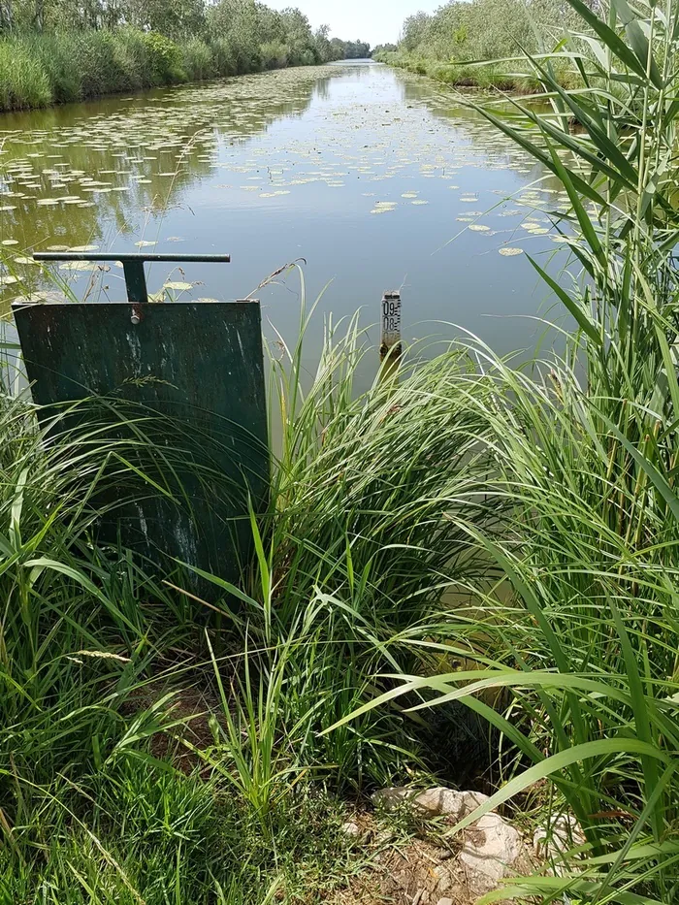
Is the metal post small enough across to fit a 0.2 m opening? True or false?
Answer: true
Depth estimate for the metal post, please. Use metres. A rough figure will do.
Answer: approximately 3.5 m
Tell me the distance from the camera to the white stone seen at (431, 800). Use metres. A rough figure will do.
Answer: approximately 2.4 m
